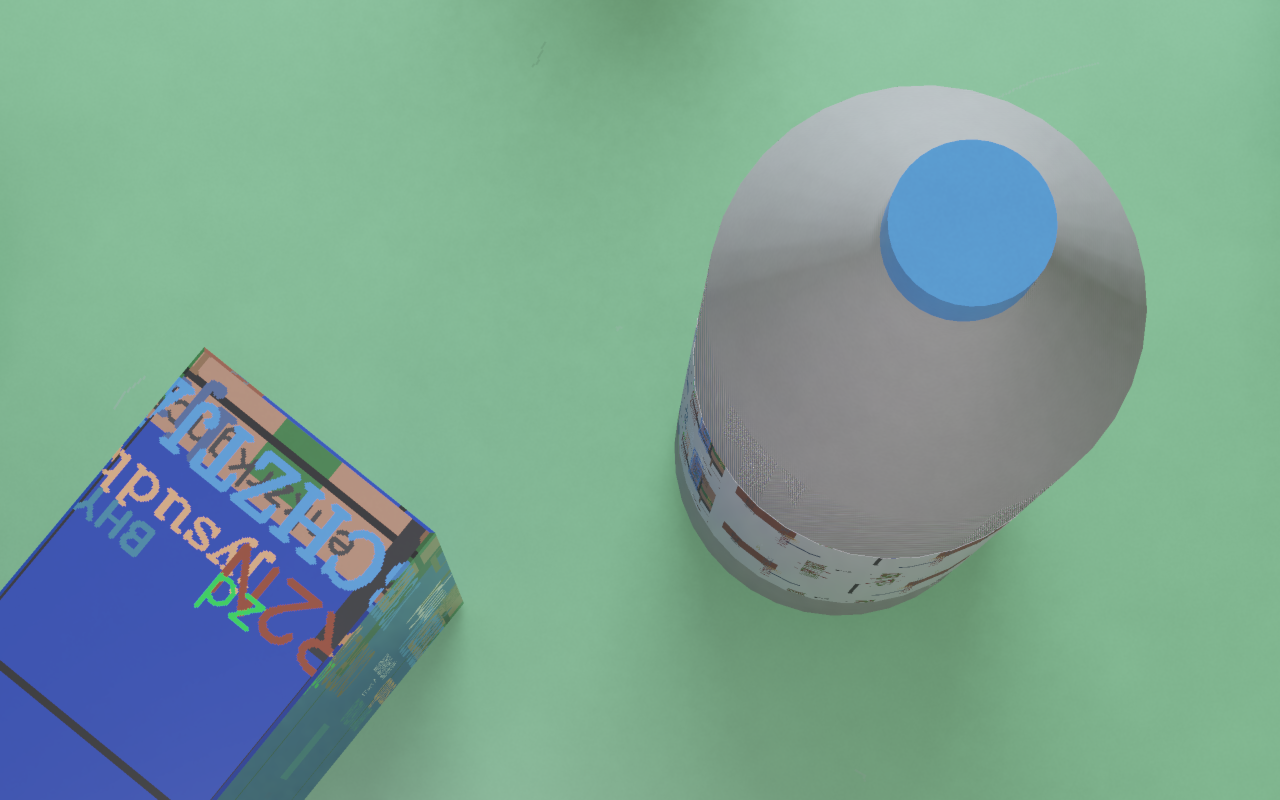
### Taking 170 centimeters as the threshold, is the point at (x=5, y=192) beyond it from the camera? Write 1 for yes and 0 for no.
0

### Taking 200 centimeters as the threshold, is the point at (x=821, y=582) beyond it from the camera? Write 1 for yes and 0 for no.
0

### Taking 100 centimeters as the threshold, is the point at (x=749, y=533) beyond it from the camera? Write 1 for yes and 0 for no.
0

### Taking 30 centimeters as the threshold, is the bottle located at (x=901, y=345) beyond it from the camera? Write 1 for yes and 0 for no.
1

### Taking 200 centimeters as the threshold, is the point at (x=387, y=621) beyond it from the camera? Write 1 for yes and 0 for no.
0

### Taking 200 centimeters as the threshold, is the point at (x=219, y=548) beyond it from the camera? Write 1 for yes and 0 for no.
0

